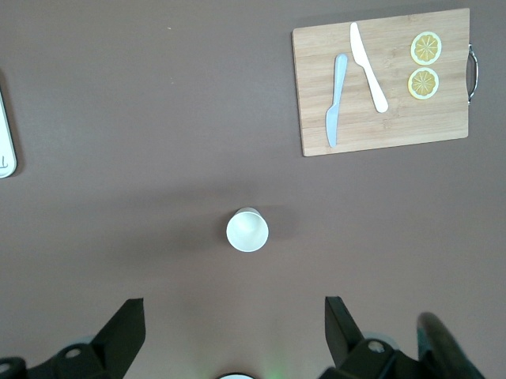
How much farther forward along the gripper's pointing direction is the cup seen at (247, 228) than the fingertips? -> 40.6 cm.
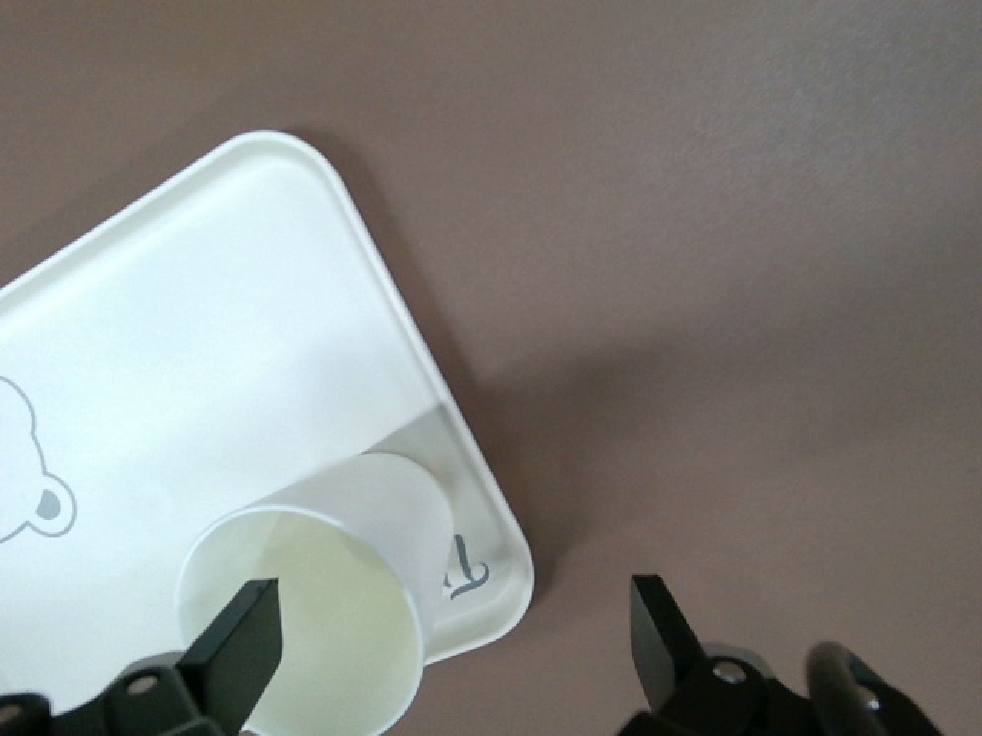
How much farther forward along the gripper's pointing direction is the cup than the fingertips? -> 2.5 cm.
